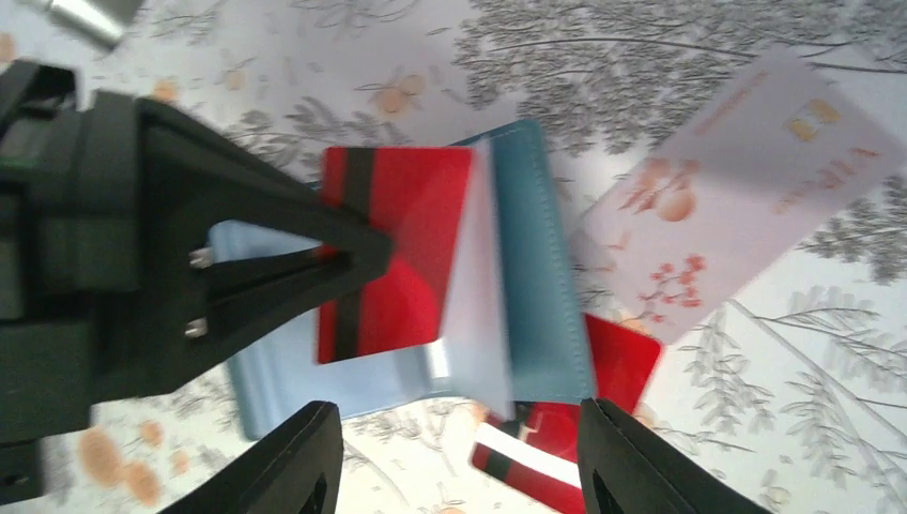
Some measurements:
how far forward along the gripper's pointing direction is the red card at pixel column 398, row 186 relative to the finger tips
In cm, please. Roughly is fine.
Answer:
8 centimetres
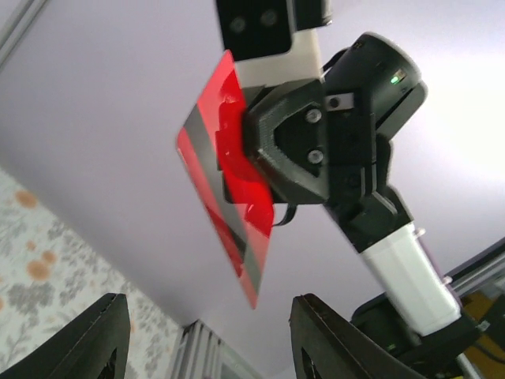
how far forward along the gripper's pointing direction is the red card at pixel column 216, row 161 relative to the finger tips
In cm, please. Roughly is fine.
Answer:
3 centimetres
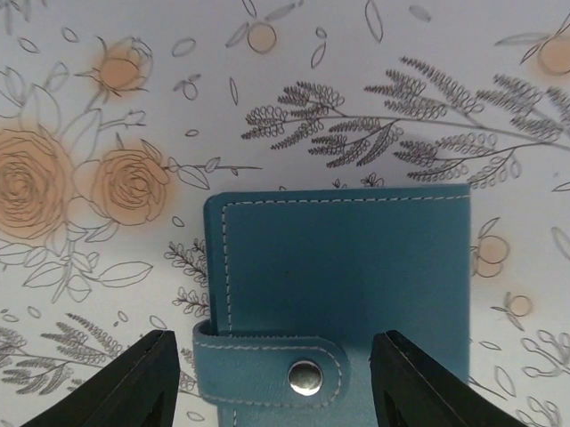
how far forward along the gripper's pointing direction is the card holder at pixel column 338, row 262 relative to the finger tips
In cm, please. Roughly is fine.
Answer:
2 centimetres
